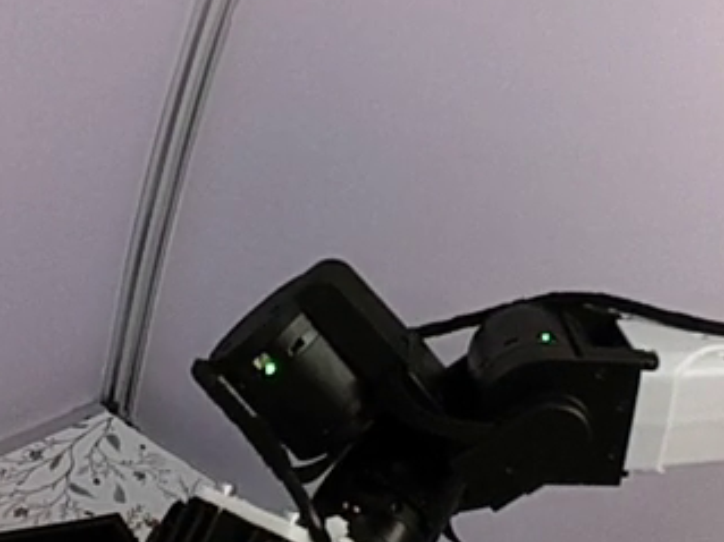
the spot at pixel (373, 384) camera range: 30.5 cm
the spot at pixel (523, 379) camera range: 29.0 cm
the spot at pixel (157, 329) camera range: 87.6 cm
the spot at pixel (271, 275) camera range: 79.5 cm
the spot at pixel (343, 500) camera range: 30.5 cm
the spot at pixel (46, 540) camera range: 52.3 cm
